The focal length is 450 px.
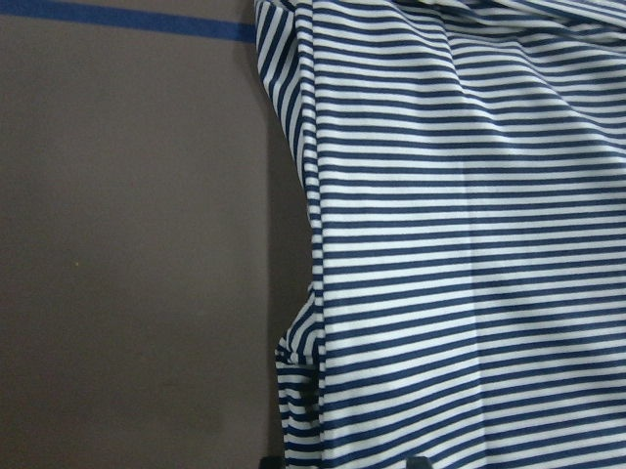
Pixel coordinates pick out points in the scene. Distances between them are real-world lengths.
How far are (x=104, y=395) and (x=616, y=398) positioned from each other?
0.234m

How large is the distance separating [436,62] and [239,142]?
0.342 feet

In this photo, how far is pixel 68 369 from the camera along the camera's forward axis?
0.614 feet

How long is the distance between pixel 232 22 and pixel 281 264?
0.399 feet

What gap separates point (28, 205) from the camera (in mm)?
196

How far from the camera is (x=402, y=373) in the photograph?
0.628 feet

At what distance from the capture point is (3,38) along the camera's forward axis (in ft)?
0.675

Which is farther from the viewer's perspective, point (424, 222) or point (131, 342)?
point (424, 222)

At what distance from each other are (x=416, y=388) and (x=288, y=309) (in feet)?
0.212

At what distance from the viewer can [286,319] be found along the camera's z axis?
20.4 cm

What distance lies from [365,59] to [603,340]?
0.178m

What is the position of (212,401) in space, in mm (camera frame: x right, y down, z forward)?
(-43, 70, 193)

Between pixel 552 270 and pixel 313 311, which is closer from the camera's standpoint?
pixel 313 311

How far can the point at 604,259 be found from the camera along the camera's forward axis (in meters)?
0.227

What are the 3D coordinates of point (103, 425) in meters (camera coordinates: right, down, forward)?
(-0.086, 0.077, 0.185)

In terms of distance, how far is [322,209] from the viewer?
19.7 cm

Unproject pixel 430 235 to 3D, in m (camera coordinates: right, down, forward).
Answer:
(0.055, -0.001, 0.213)

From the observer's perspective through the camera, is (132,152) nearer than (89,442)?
No

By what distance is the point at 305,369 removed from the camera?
19.3cm

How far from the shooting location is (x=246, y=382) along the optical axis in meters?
0.196
